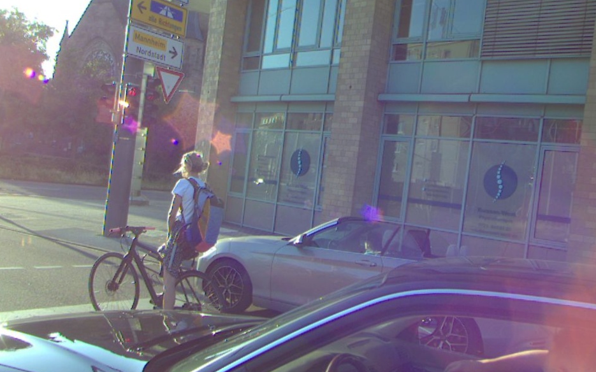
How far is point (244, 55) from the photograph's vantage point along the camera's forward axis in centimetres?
1870

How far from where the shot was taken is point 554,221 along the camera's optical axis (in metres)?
12.4

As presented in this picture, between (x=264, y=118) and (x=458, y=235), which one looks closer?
(x=458, y=235)

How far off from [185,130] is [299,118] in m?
61.4

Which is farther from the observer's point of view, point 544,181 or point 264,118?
point 264,118

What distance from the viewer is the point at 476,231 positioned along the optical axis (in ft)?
43.6

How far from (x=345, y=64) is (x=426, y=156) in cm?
282

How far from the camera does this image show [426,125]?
14690 mm

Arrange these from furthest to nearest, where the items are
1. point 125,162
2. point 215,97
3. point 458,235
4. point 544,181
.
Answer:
point 125,162, point 215,97, point 458,235, point 544,181

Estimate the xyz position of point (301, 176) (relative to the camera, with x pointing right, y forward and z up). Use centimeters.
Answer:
(9, 1663, 24)

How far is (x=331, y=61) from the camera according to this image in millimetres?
16147

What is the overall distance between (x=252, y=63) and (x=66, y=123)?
128 ft

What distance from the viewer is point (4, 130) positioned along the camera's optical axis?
240 feet

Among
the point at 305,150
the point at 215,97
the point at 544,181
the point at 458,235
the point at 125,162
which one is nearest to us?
the point at 544,181

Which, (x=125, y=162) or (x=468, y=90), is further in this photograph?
(x=125, y=162)

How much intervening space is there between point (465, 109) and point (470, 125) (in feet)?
6.75

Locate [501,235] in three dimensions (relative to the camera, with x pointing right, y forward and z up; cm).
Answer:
(414, 1302, -96)

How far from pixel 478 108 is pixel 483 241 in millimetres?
2680

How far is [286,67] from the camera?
19636mm

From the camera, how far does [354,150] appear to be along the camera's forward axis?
14.5m

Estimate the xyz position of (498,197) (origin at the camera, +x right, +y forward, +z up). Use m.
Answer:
(4.07, 13.09, -0.23)

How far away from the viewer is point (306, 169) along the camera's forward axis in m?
16.5

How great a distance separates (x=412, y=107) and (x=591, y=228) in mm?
4723
